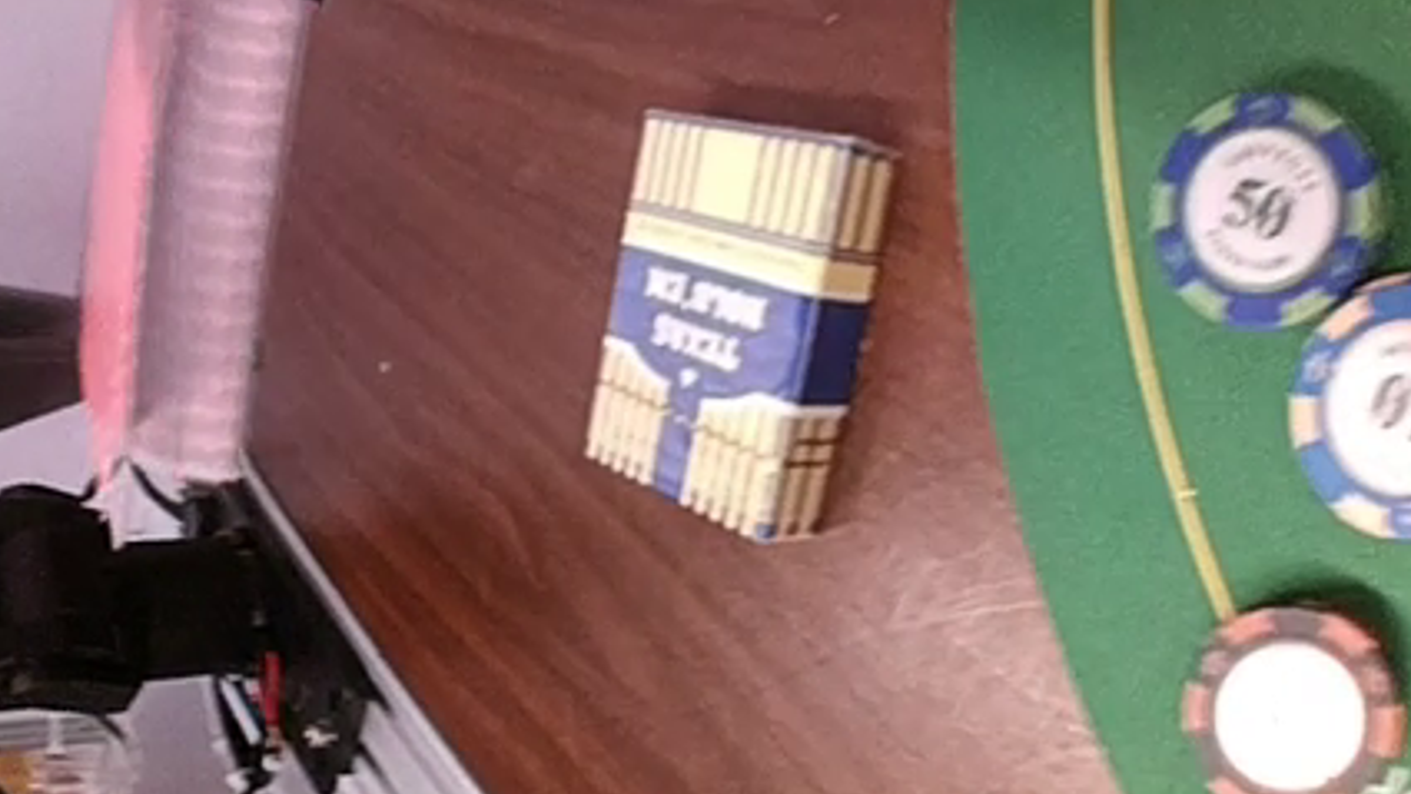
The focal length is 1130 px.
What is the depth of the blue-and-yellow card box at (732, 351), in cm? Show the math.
Real span ≈ 9.0 cm
Opposite edges: (703, 517), (772, 127)
Span in the image = √((772 − 703)² + (517 − 127)²) = 396 px
Distance from the camera = focal length × real span ÷ span in the image = 1130 × 9.0 ÷ 396 = 25.7 cm
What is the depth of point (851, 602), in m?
0.254
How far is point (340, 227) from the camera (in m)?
0.443
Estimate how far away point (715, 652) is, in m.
0.286
